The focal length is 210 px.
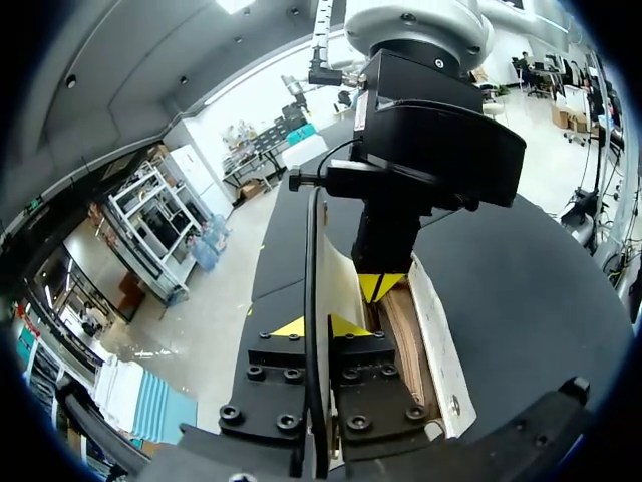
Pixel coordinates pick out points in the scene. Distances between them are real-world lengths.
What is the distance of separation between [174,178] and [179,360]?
133.50 inches

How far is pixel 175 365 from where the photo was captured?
1576mm

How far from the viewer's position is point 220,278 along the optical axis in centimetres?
252.4

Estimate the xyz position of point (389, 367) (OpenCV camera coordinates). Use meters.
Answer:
(0.027, 0.050, 0.069)

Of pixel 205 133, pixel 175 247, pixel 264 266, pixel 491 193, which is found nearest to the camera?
pixel 491 193

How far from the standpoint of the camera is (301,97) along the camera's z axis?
1.329 metres

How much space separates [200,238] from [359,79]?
11.004ft

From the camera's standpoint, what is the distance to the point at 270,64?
375.9 cm

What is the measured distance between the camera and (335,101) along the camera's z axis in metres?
4.186

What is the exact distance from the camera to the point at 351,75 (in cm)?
10.9

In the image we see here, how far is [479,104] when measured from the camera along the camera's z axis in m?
0.087

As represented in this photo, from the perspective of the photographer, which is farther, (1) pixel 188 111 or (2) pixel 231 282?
(1) pixel 188 111

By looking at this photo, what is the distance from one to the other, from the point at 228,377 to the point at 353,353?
170.5 cm

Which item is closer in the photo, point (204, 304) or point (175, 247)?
point (204, 304)

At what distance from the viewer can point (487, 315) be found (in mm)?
218

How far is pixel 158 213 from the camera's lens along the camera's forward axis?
289.5cm

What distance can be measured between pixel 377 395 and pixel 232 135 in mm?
5572

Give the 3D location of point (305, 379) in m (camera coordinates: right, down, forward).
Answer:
(-0.006, 0.051, 0.065)

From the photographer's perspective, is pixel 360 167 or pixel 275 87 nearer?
pixel 360 167

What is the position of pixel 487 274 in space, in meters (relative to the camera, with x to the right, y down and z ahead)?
(0.268, 0.057, 0.262)

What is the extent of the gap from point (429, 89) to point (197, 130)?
18.570 feet

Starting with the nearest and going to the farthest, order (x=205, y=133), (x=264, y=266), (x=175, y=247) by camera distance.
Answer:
(x=264, y=266)
(x=175, y=247)
(x=205, y=133)

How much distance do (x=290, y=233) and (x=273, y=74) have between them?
517.9 centimetres
